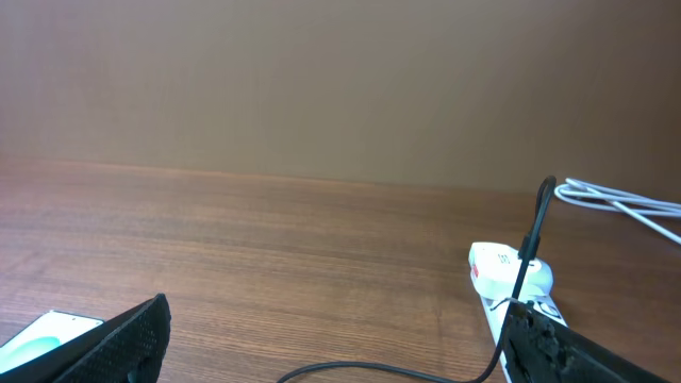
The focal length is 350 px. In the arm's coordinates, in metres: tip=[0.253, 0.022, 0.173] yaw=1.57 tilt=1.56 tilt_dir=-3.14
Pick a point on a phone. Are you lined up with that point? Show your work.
Phone: pixel (57, 326)
Spot straight below the gripper: below the picture
Error right in the picture ≈ -0.251 m
Error up in the picture ≈ 0.156 m
Picture right, in the arm's axes = (cos(yaw), sin(yaw)) = (cos(1.57), sin(1.57)) = (0.001, 1.000)
Picture up, in the arm's axes = (-sin(yaw), cos(yaw)) = (-1.000, 0.001)
Move = error right · picture right + error up · picture up = -0.251 · (0.001, 1.000) + 0.156 · (-1.000, 0.001) = (-0.156, -0.251) m
Goal = tip + move = (0.253, 0.022) + (-0.156, -0.251) = (0.097, -0.229) m
Length of the move = √((-0.156)² + (-0.251)²) = 0.296 m
Lined up (within 0.02 m)? 0.296 ≥ 0.02, so no
